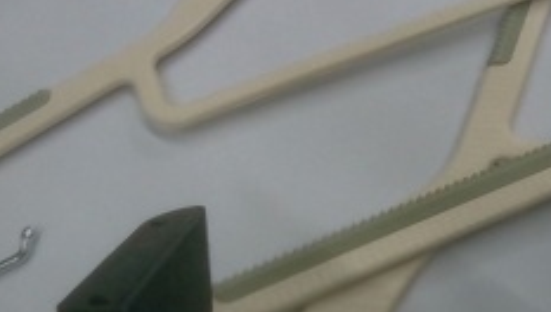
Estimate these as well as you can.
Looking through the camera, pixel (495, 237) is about 12 cm away.
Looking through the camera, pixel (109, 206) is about 14 cm away.
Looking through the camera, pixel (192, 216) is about 9 cm away.
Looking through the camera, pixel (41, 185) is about 15 cm away.
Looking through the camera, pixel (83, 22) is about 17 cm away.
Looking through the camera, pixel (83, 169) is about 15 cm away.
